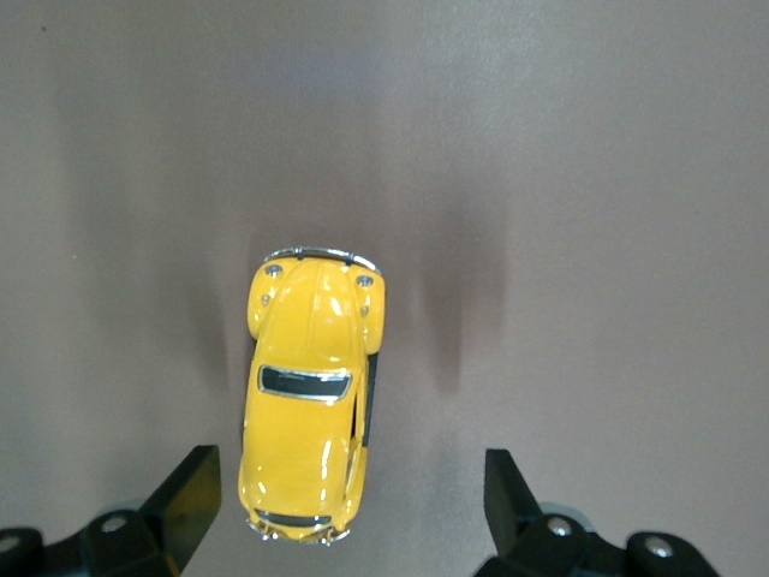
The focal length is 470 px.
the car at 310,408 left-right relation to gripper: Left.
